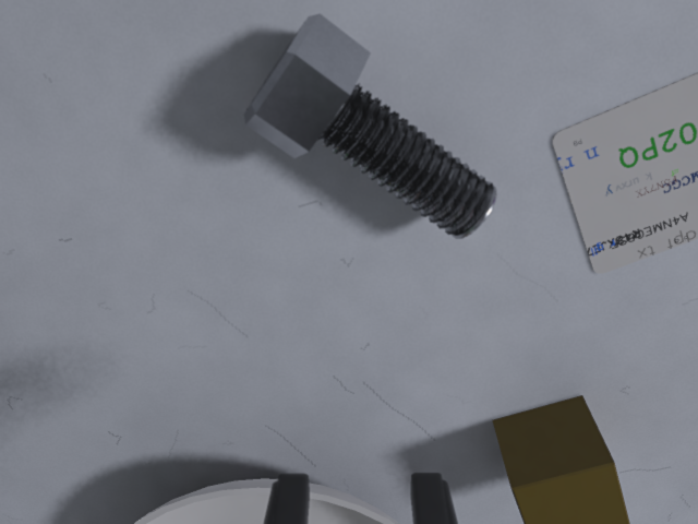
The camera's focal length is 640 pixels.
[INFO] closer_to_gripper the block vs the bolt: The bolt
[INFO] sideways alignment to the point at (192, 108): Left 5.0 centimetres
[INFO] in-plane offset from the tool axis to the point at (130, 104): Left 6.8 centimetres, then up 5.3 centimetres
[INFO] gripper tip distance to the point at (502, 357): 11.4 centimetres
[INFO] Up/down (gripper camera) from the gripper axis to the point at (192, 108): Up
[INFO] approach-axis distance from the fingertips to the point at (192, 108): 9.5 centimetres
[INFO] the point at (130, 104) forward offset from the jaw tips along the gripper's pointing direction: 9.5 centimetres
